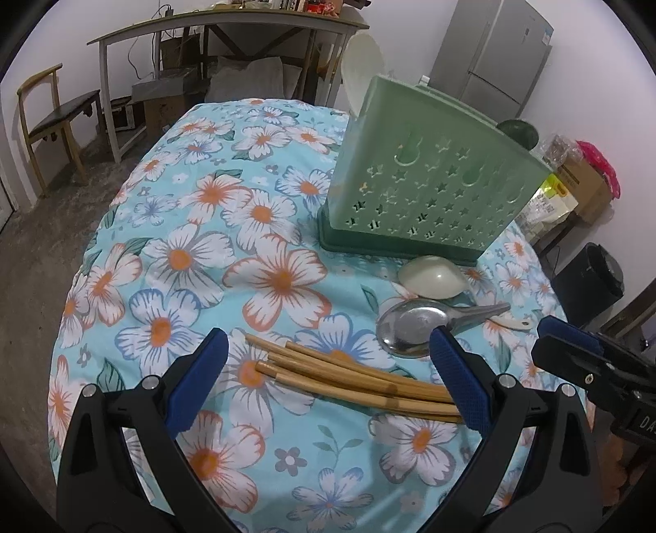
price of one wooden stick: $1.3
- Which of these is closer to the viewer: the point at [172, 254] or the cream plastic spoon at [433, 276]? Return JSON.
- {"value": "point at [172, 254]"}
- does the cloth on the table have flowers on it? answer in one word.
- yes
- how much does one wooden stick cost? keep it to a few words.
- $1.3 each
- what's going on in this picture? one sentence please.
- a two-jawed black and blue gripper is held over a table with a floral cloth, where a green basket, some spoons and a bundle of wooden sticks are sitting in a room with a chair and another table behind.
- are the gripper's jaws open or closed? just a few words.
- they're open
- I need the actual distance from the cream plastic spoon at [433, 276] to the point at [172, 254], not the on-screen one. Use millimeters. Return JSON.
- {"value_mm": 196}
